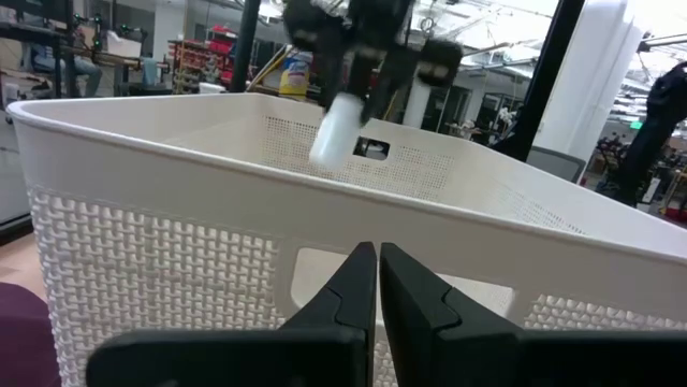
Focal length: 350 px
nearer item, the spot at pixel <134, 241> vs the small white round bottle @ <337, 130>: the spot at pixel <134, 241>
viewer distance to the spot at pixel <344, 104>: 343 mm
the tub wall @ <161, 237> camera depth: 133 mm
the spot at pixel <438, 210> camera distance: 124 mm
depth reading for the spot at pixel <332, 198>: 124 mm
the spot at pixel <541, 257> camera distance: 131 mm
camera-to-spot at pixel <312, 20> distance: 342 mm
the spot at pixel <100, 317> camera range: 149 mm
